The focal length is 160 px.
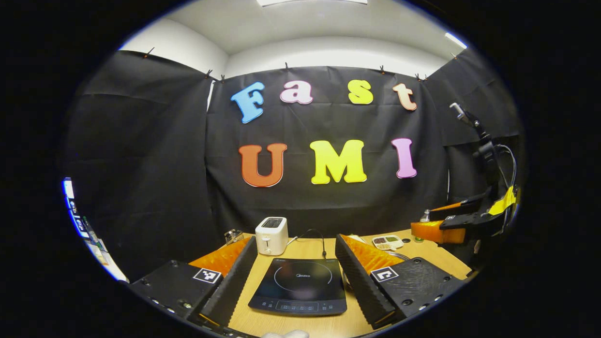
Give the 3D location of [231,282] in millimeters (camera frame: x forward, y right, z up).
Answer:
(62, -42, -78)

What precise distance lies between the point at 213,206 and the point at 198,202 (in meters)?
0.13

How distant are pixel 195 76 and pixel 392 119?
4.678 feet

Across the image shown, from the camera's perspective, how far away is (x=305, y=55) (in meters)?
1.00

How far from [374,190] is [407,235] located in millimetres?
389

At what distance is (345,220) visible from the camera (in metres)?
0.87

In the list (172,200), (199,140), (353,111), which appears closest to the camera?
(172,200)

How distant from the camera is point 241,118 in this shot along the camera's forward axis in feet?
3.15

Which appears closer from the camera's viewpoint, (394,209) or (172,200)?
(172,200)

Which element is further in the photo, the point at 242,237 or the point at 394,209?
the point at 394,209

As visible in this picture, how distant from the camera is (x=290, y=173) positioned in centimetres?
92.0

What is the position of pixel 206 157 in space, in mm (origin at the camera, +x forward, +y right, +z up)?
(888, -624, 91)

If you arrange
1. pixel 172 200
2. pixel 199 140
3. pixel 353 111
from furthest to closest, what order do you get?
pixel 353 111 → pixel 199 140 → pixel 172 200

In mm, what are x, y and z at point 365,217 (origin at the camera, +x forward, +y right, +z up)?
(858, 406, -340)

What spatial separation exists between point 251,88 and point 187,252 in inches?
52.42

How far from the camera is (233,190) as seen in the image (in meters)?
0.90

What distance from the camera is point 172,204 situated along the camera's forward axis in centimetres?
60.8

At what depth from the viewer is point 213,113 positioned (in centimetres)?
91.6

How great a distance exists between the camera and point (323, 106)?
0.93m

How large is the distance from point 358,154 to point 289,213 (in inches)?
23.34

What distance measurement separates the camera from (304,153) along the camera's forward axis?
0.93 meters

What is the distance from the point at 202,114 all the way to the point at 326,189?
98.7 centimetres

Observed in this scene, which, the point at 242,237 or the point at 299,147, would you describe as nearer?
the point at 242,237
